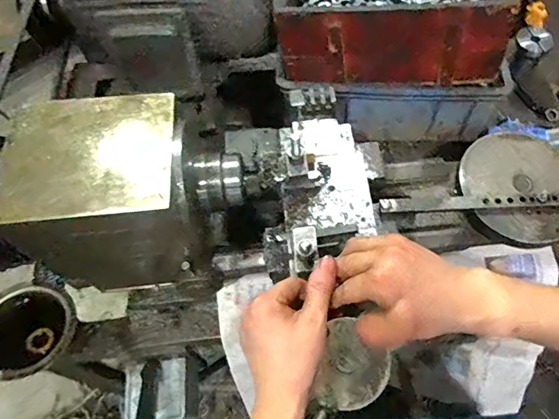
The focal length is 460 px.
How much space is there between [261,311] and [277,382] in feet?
0.177

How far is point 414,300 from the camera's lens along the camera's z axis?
32.7 centimetres

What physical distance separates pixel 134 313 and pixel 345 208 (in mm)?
384

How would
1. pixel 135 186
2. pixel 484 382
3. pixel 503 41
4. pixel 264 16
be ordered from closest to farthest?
pixel 135 186, pixel 503 41, pixel 264 16, pixel 484 382

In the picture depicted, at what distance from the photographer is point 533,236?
60.0 cm

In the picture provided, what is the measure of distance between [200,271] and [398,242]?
12.98 inches

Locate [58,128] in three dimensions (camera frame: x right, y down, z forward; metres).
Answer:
(-0.236, -0.088, 0.541)

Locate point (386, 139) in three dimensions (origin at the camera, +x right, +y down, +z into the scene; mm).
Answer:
(209, -135, 857)

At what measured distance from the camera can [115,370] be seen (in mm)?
900

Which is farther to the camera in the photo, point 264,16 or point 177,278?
point 264,16

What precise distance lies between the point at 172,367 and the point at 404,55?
623mm

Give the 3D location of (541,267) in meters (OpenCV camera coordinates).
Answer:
(0.428, 0.095, 0.686)

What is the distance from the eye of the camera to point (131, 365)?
0.739 metres

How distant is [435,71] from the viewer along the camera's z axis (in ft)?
2.418

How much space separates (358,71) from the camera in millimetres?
756

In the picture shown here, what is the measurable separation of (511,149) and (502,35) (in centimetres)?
17.1

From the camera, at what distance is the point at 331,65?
72.6 centimetres

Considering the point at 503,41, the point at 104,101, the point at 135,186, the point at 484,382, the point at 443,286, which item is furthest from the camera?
the point at 484,382

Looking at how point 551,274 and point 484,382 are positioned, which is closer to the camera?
point 551,274

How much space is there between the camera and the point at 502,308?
330mm

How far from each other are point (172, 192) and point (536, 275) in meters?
0.571

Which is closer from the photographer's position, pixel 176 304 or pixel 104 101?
pixel 104 101

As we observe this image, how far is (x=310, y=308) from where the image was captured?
14.16 inches
